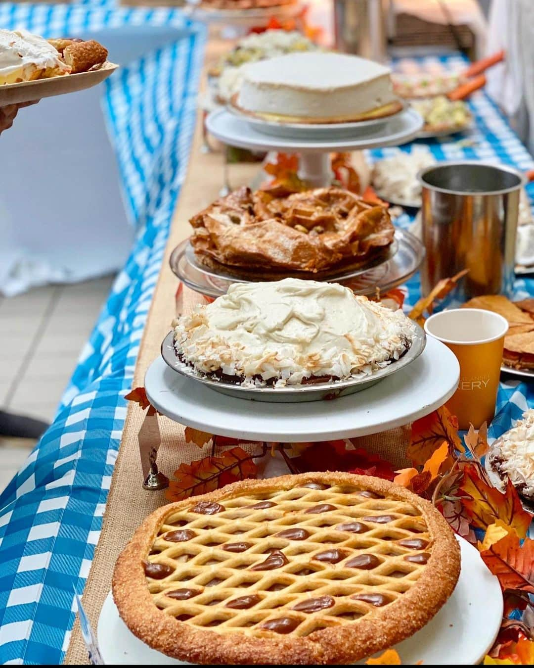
Pick the nearer of the rustic apple pie located at (289, 233) and the white serving plate located at (310, 417).
A: the white serving plate B: the rustic apple pie
A: the white serving plate
What is the real-world size of the white serving plate located at (310, 417) at its longest?
A: 7.6 inches B: 10.8 inches C: 5.3 inches
B: 10.8 inches
Tell me the distance from the viewpoint to the pie tin located at (295, 391).
A: 45.9 inches B: 32.0 inches C: 22.3 inches D: 65.9 inches
A: 45.9 inches
